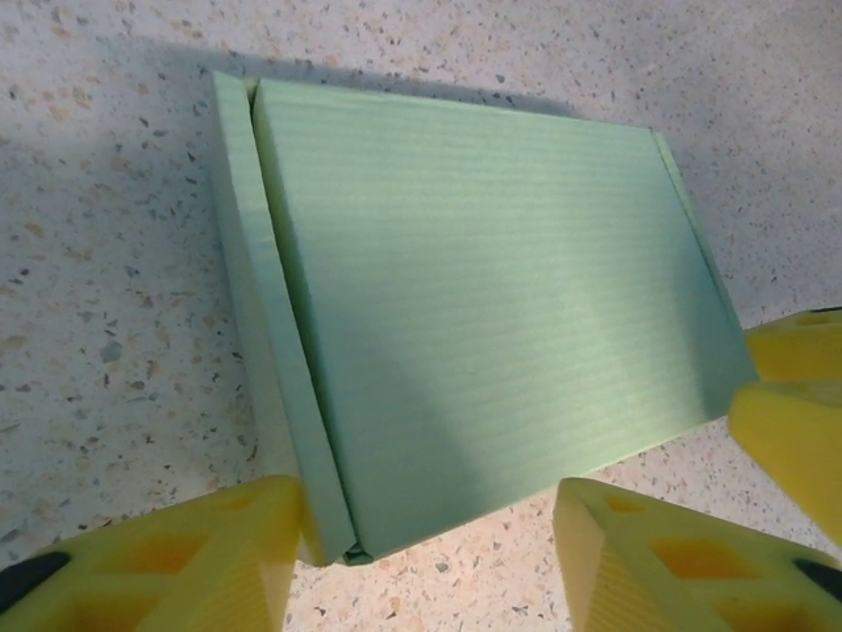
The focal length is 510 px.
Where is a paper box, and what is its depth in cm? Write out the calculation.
Location: (480, 299)
Edges: (381, 93), (539, 490)
Span in the image = √((539 - 381)² + (490 - 93)²) = 427 px
Actual span ≈ 10.0 cm
Depth = focal length × actual span / span in the image = 510 × 10.0 / 427 = 11.9 cm
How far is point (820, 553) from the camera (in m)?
0.064
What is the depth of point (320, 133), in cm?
11.4
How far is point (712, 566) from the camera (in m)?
0.069
